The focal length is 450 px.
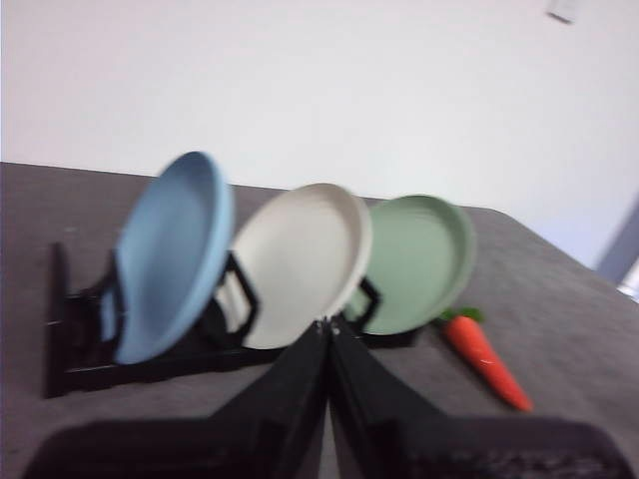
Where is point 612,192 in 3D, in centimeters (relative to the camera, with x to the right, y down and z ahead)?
(90.5, -15.3, 144.5)

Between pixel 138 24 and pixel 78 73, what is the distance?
0.365 ft

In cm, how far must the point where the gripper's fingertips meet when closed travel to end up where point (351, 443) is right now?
4.6

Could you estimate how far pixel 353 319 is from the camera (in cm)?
54.5

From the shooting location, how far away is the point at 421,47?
878 mm

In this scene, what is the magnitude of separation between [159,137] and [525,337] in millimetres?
656

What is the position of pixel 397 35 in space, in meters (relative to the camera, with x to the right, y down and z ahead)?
(0.132, -0.380, 0.843)

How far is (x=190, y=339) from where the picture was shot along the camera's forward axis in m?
0.46

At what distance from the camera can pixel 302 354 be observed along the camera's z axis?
104 mm

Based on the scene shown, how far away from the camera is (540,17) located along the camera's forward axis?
0.95 m

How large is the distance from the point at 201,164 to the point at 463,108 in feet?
2.45

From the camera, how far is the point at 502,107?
1.05m

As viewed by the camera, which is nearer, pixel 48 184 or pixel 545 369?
pixel 545 369

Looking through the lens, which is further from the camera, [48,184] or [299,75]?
[299,75]

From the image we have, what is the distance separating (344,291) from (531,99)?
2.900 ft

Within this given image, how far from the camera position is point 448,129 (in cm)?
101.8

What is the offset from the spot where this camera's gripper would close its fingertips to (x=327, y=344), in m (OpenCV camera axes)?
(0.000, -0.001, -0.021)

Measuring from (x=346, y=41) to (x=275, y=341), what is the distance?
0.59 m

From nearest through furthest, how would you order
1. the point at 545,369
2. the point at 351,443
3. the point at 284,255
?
the point at 351,443
the point at 284,255
the point at 545,369

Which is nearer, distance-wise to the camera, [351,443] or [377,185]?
[351,443]

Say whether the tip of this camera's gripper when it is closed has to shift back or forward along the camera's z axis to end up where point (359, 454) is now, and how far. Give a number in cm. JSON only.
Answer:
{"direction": "back", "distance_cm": 5.2}

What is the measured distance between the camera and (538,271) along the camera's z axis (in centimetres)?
90.4

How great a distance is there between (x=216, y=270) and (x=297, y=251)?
6.82 inches

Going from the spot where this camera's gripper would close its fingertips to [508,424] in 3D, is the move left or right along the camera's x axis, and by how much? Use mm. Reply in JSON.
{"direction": "right", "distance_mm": 23}

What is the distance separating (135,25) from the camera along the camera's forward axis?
2.150 ft

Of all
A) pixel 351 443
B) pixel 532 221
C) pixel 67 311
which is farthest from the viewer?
pixel 532 221

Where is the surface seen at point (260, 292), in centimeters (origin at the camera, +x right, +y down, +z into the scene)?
(-7.5, 5.9, 50.9)
